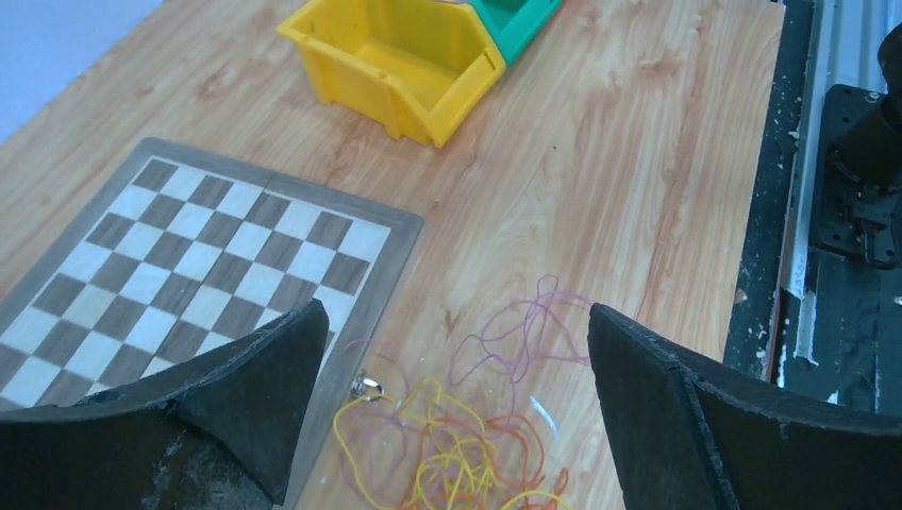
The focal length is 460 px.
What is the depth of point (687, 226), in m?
0.399
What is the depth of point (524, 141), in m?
0.447
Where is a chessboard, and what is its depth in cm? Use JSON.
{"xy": [207, 241], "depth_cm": 37.5}
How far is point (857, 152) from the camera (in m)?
0.389
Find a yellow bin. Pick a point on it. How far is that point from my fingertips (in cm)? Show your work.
Where the fingertips would meet: pixel (454, 313), depth ≈ 14.9 cm
Yellow bin: pixel (402, 58), depth ≈ 50.4 cm
Ahead = object depth - fingertip depth = 50.4 - 14.9 = 35.5 cm
Right of the fingertips ≈ -6.1 cm
Down from the fingertips ≈ -23.8 cm
Distance = √(ahead² + right² + down²) = √(35.5² + (-6.1)² + (-23.8)²) = 43.2 cm
